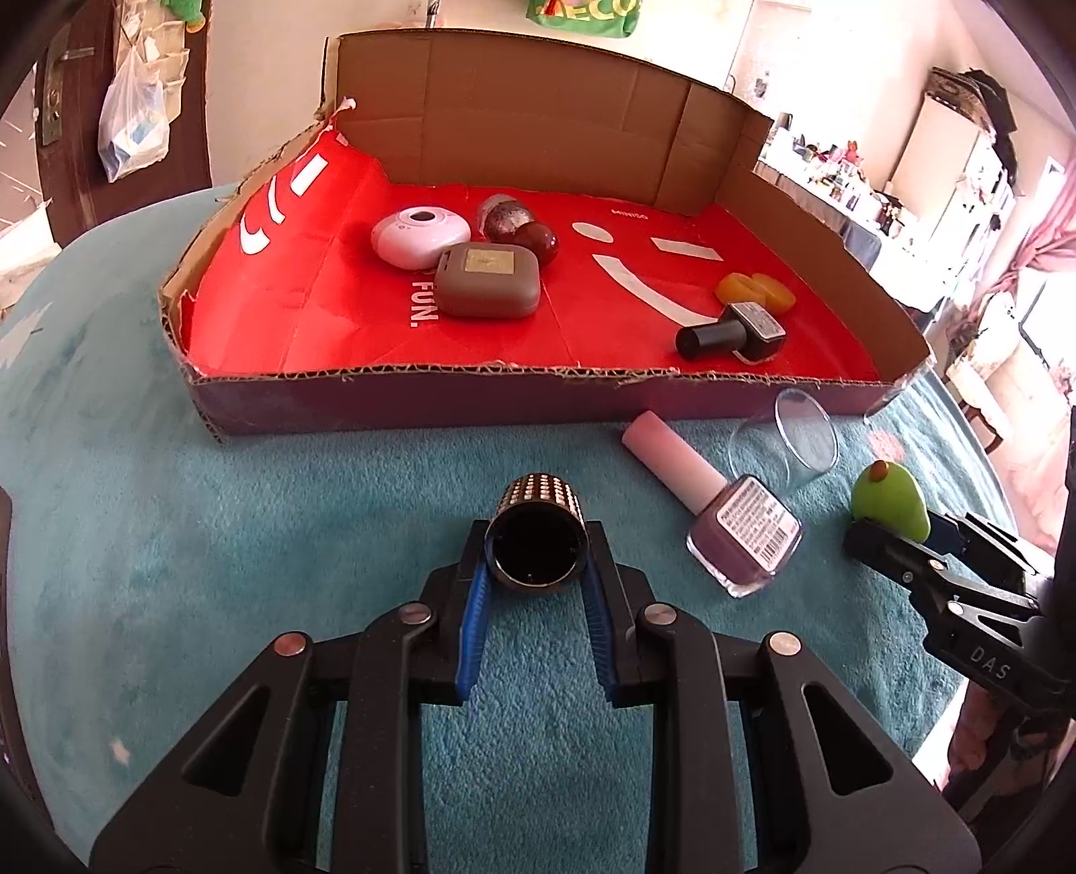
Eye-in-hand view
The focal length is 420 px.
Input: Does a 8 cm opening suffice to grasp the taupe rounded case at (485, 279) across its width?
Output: yep
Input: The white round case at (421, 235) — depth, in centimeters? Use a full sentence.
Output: The white round case at (421, 235) sits 18.8 cm from the camera.
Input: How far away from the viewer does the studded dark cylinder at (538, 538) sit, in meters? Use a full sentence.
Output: The estimated depth of the studded dark cylinder at (538, 538) from the camera is 0.107 m.
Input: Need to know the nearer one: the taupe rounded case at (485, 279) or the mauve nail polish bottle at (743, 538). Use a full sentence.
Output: Between the taupe rounded case at (485, 279) and the mauve nail polish bottle at (743, 538), the one closer to the camera is the mauve nail polish bottle.
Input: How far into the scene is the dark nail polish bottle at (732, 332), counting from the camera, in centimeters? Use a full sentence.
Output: The z-distance from the camera to the dark nail polish bottle at (732, 332) is 19.7 cm.
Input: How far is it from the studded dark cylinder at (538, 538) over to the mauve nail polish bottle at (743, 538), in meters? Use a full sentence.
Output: The mauve nail polish bottle at (743, 538) lies at a distance from the studded dark cylinder at (538, 538) of about 0.069 m.
